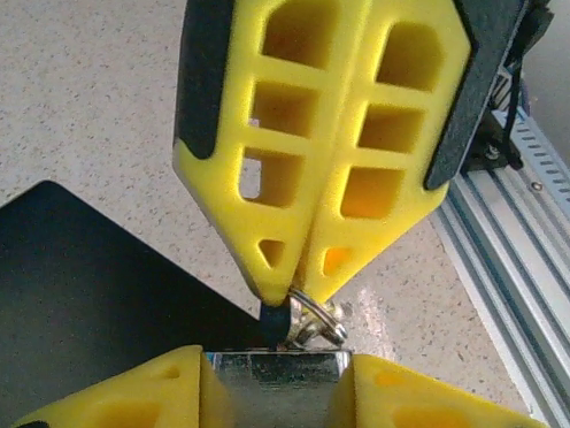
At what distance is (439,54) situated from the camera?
2.92 inches

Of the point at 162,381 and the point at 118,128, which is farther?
the point at 118,128

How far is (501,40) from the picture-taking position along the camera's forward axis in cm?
7.5

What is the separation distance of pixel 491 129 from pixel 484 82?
1.347ft

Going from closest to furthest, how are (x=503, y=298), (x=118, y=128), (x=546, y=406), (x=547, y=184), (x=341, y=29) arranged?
1. (x=341, y=29)
2. (x=546, y=406)
3. (x=503, y=298)
4. (x=118, y=128)
5. (x=547, y=184)

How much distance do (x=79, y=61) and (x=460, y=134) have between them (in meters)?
0.429

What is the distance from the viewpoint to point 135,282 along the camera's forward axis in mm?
125

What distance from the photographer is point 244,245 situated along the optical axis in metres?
0.080

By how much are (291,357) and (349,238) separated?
0.082ft

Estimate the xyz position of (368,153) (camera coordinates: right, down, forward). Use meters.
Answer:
(0.014, -0.010, 0.077)

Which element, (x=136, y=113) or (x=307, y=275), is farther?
(x=136, y=113)

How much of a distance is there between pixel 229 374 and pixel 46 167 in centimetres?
32.5

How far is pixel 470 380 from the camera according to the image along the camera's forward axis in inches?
12.21

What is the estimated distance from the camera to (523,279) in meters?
0.366

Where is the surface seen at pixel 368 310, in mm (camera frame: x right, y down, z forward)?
(60, 70, 326)

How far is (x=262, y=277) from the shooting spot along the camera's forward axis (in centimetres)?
8.3

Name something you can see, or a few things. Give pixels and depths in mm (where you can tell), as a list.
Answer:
- key ring (320, 320)
- black box (30, 320)
- silver padlock (274, 423): 81 mm

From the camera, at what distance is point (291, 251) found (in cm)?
8.2
